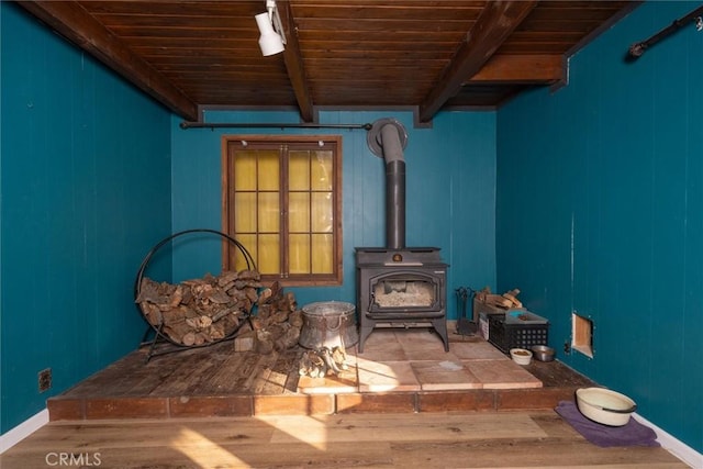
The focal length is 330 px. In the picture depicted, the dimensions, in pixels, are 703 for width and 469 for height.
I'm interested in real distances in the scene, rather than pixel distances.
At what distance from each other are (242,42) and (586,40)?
94.7 inches

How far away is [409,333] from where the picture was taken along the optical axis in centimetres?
310

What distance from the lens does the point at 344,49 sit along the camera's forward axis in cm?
241

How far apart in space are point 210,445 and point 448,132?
345 centimetres

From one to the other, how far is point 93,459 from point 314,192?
2.73 meters

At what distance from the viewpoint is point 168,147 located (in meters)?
3.49

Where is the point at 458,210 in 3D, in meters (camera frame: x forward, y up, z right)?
(3.63, 0.27, 1.18)

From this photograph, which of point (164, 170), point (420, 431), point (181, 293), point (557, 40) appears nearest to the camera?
point (420, 431)

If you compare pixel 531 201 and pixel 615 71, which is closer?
pixel 615 71

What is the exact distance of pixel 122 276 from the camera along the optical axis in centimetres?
270

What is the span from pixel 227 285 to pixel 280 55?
6.59 ft

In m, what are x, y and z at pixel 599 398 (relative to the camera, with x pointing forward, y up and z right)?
(2.00, -0.99, 1.50)

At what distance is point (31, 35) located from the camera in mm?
1913

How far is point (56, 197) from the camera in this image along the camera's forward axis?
6.79ft

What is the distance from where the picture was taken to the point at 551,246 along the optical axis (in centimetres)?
270

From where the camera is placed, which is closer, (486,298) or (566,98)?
(566,98)

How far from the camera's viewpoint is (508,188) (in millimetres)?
3395

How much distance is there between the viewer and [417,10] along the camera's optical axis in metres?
1.98

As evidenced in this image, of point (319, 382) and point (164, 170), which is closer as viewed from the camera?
point (319, 382)

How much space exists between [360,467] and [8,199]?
2.31 metres

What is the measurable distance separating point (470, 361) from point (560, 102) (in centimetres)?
213

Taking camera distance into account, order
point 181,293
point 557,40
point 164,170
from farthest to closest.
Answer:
1. point 164,170
2. point 181,293
3. point 557,40

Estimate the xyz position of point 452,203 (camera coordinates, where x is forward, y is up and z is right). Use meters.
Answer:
(3.63, 0.34, 1.11)
